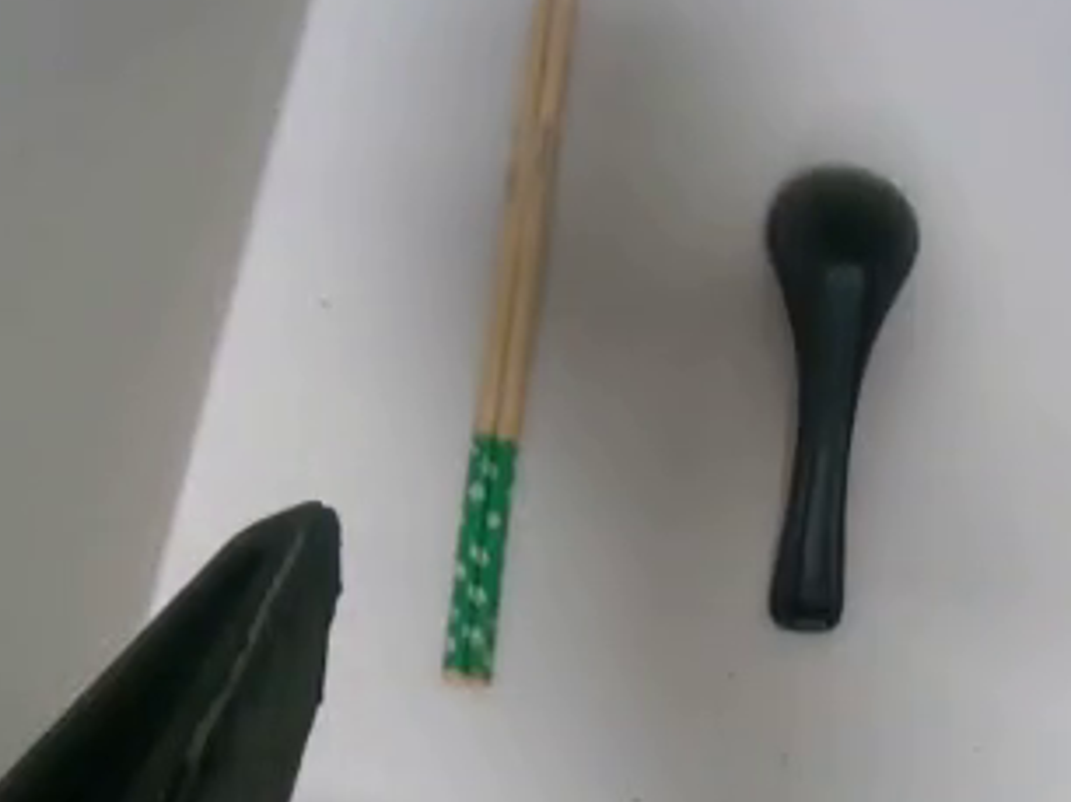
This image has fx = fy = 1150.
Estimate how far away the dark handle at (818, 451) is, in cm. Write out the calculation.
Real span ≈ 11.2 cm
Endpoints: (804, 629), (834, 266)
Apparent span = √((834 - 804)² + (629 - 266)²) = 364 px
Depth = focal length · real span / apparent span = 1150 · 11.2 / 364 = 35.4 cm
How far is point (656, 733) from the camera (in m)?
0.36
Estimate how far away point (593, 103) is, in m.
0.37
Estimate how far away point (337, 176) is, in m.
0.36
